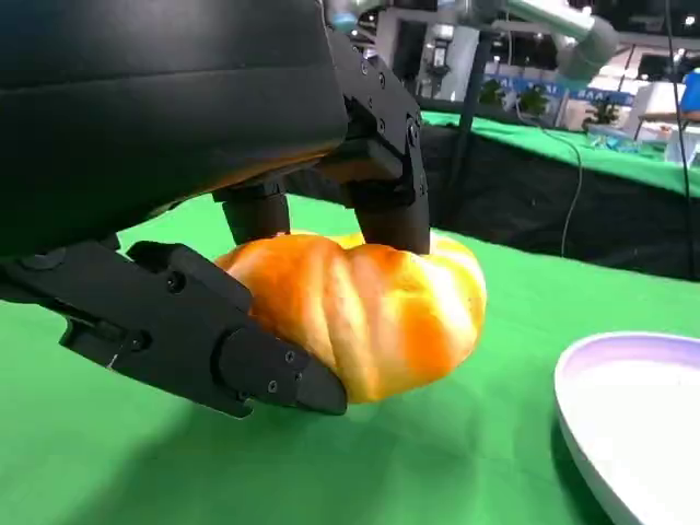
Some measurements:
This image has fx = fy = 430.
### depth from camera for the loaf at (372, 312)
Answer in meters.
Looks like 0.125m.

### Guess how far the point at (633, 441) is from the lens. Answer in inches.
That's 7.3in.

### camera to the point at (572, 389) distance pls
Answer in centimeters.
About 19.5cm from the camera.

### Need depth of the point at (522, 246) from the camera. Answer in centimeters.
The point at (522, 246) sits about 88.2cm away.

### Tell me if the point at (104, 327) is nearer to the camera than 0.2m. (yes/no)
Yes

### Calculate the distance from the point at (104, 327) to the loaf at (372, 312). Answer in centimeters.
Around 6.9cm.

